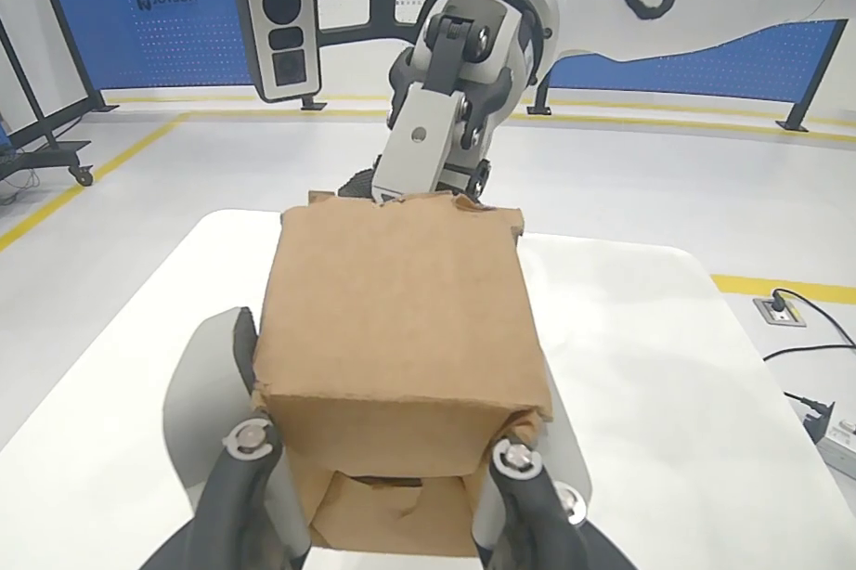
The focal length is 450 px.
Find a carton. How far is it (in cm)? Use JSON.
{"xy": [397, 317], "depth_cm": 10.6}
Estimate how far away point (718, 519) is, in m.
0.272
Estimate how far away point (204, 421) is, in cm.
9.7
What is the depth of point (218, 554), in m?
0.069
